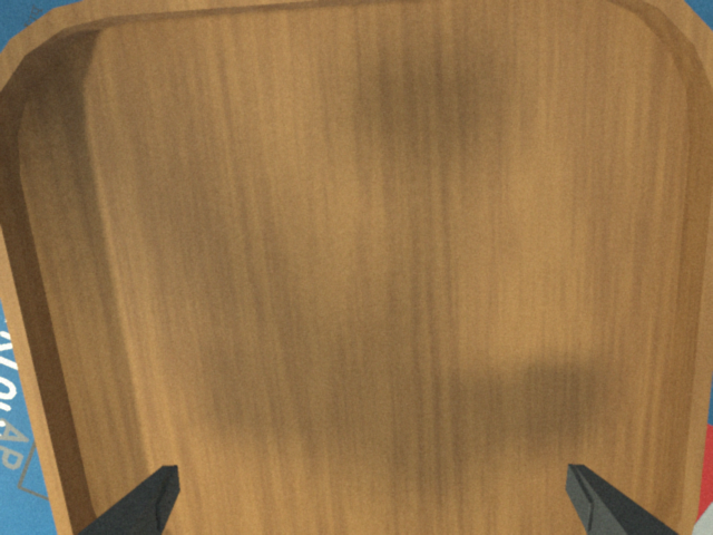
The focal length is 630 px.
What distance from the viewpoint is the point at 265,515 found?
27.1 cm

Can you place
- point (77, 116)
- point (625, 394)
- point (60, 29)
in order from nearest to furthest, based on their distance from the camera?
point (60, 29) < point (77, 116) < point (625, 394)

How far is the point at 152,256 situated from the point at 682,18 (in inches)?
7.80

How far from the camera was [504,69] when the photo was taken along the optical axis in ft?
0.707

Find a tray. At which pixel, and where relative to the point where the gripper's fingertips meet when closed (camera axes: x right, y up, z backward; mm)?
(361, 259), offset (-2, 57, -77)

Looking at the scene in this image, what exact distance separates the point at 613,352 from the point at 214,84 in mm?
181

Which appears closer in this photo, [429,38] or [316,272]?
[429,38]

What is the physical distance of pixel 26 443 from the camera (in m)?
0.268

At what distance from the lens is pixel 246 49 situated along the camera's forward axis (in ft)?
0.710

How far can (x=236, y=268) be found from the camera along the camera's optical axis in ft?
0.784

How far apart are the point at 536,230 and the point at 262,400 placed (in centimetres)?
12.7

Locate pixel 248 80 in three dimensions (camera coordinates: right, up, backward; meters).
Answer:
(-0.038, 0.065, -0.219)

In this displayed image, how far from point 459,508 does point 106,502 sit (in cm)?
15.3

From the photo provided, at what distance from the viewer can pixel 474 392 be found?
251mm

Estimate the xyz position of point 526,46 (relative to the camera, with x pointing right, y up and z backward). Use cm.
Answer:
(5.8, 7.5, -21.3)

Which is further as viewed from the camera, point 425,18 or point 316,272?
point 316,272

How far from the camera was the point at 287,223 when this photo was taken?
23.3 cm

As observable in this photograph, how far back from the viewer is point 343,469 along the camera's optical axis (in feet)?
0.863
